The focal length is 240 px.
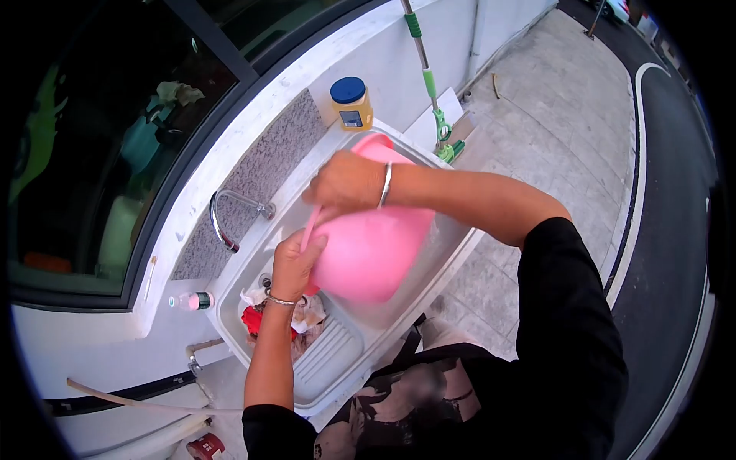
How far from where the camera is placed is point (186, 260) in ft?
1.553

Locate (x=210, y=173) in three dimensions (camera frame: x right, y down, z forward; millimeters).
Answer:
(-408, -174, 495)

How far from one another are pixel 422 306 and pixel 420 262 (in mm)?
194

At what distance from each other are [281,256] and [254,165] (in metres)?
0.315

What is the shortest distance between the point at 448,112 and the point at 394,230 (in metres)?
1.194

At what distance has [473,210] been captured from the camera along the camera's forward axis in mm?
247

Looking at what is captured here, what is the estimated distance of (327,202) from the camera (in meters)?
0.279

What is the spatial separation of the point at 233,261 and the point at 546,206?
778 millimetres

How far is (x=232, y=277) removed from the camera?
663 mm

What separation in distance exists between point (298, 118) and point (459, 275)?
1.204 metres

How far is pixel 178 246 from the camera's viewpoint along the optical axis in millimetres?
485

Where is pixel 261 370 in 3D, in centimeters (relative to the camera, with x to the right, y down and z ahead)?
(-15.8, 19.4, 28.6)

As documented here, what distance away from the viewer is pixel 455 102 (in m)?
1.191

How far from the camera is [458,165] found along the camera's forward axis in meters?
1.276

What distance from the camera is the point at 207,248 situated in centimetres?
53.2

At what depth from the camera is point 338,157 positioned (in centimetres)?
28.2

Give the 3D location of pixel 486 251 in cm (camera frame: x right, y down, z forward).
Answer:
(77.0, 7.4, 138.7)

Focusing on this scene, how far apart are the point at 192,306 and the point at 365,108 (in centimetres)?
77.5
